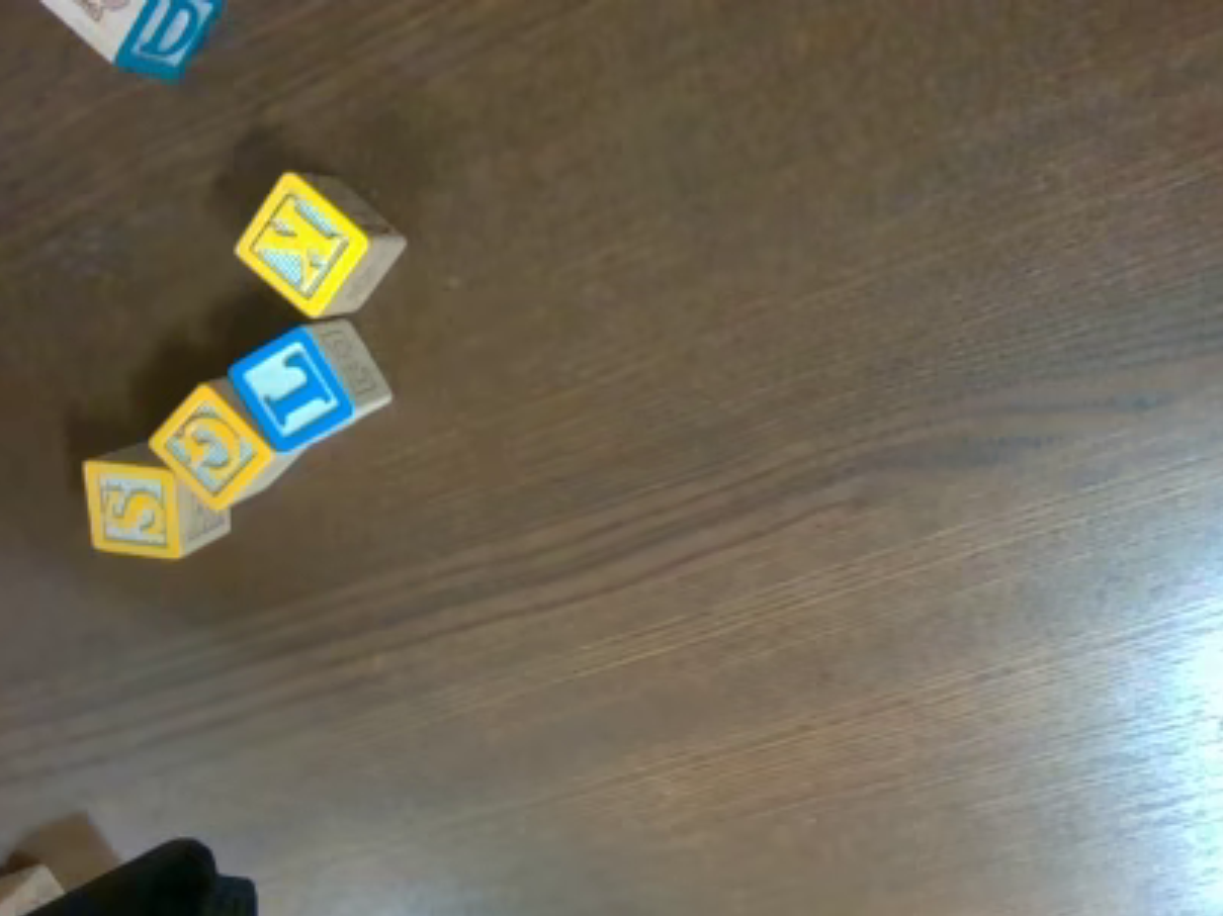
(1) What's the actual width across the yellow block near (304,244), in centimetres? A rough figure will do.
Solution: approximately 3 centimetres
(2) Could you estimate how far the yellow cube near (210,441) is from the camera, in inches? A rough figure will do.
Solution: approximately 12 inches
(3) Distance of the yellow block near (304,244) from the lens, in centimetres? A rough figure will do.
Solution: approximately 29 centimetres
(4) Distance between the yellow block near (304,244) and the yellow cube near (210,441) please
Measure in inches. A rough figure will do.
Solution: approximately 3 inches
